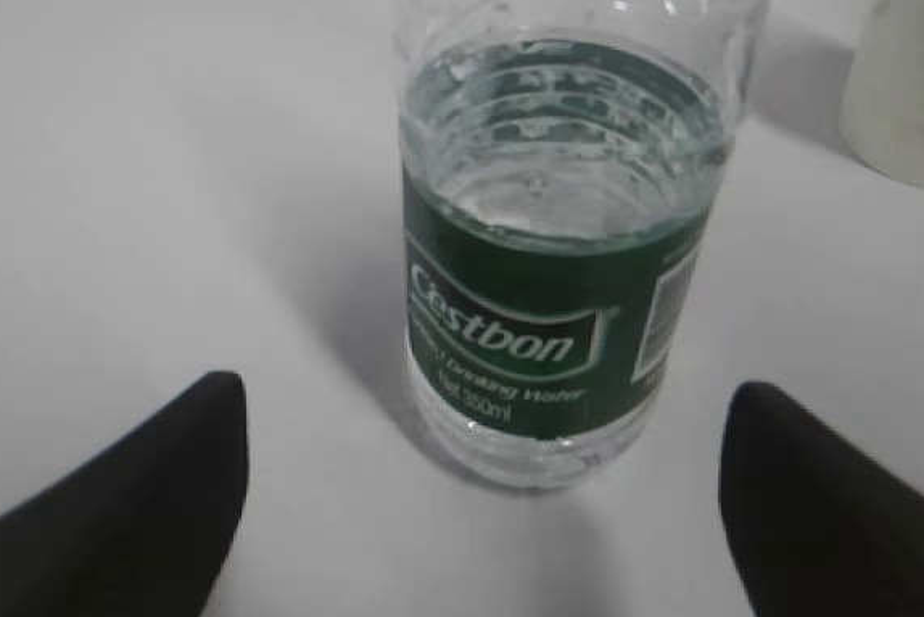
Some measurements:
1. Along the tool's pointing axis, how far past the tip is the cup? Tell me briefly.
Something like 140 millimetres.
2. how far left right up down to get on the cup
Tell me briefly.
133 millimetres right and 9 millimetres up.
